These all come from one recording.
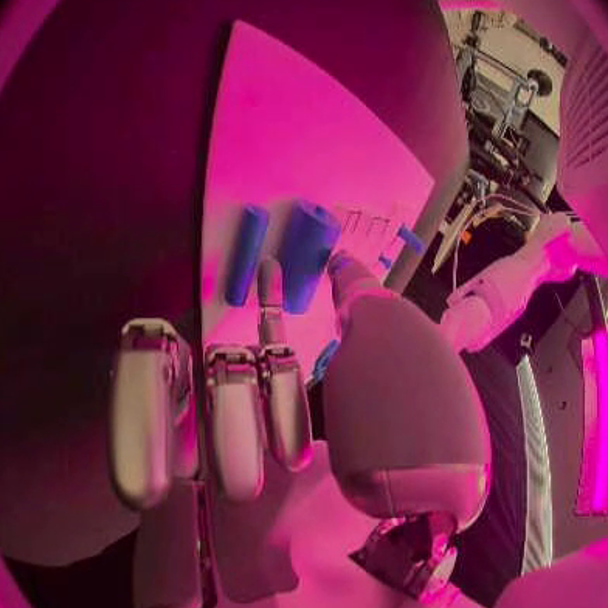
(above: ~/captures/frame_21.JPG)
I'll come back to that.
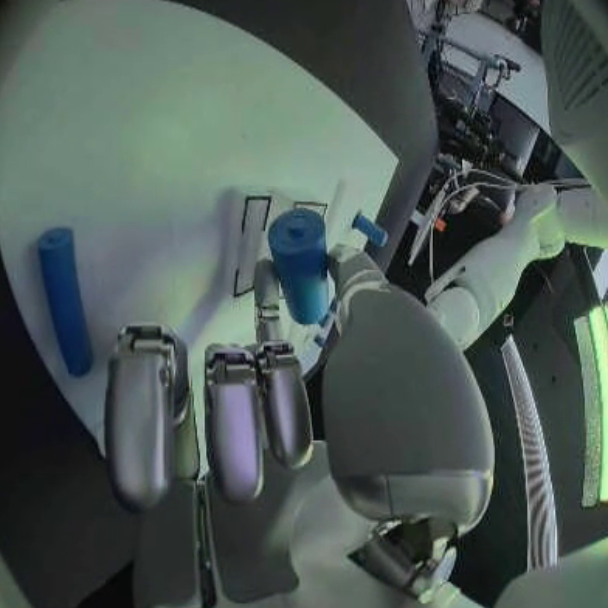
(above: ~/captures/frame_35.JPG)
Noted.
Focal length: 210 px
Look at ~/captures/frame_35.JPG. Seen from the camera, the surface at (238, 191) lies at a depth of 113 millimetres.
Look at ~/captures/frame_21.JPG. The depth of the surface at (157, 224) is 83 millimetres.
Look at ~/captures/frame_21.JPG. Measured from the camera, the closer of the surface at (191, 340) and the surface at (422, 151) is the surface at (191, 340).
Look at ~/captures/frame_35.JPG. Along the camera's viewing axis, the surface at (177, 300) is 112 millimetres out.
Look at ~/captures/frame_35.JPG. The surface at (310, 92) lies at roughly 111 millimetres from the camera.
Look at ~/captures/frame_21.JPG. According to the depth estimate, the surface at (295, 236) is 137 millimetres from the camera.
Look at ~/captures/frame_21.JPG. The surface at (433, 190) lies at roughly 343 millimetres from the camera.
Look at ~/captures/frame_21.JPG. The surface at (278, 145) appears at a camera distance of 102 millimetres.
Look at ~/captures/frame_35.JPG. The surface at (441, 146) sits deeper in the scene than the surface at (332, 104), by 383 millimetres.
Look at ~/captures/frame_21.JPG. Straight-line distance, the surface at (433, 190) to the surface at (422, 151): 158 millimetres.
